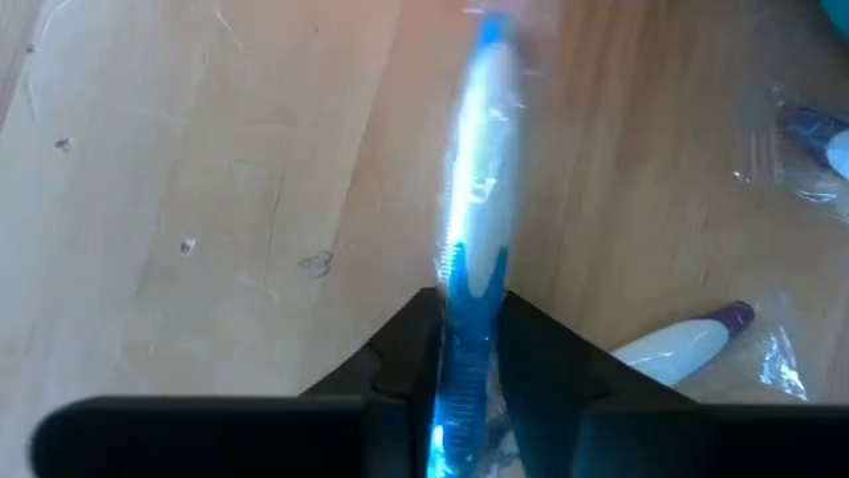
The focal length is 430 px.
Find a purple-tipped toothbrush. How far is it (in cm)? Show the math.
Position in the image: (690, 337)
Edges: (678, 322), (699, 367)
Apparent span = √((699 − 678)² + (367 − 322)²) = 50 px
True span ≈ 1.2 cm
Depth = focal length × true span ÷ apparent span = 430 × 1.2 ÷ 50 = 10.3 cm
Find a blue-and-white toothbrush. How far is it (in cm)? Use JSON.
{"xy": [479, 158], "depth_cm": 9.3}
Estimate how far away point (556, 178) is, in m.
0.10
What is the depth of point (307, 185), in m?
0.10
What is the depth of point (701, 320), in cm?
10.3
